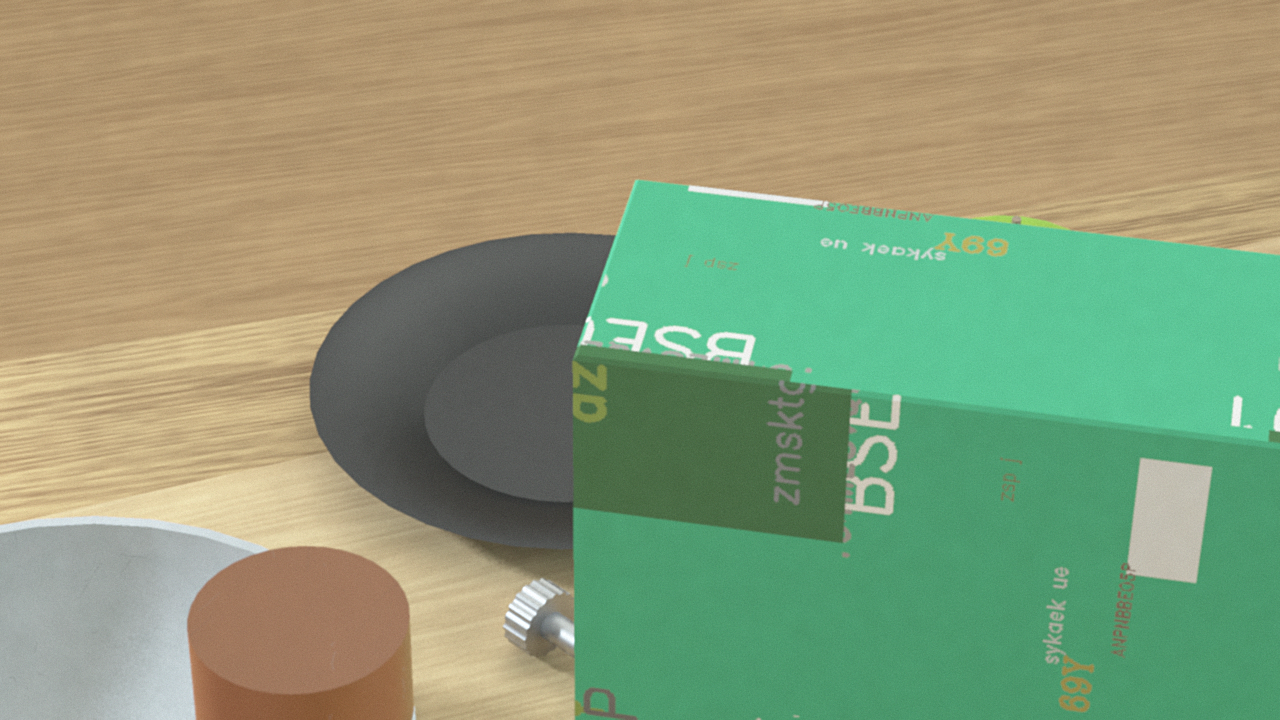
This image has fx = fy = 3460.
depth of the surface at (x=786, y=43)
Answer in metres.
Approx. 2.83 metres.
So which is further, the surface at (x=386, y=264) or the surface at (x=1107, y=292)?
The surface at (x=386, y=264).
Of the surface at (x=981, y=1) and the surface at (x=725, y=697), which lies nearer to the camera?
The surface at (x=725, y=697).
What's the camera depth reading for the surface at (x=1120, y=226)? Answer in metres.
Approx. 1.06 metres.
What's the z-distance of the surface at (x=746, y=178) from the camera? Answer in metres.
Approx. 2.68 metres.
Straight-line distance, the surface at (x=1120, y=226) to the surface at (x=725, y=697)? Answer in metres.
Approx. 0.41 metres.
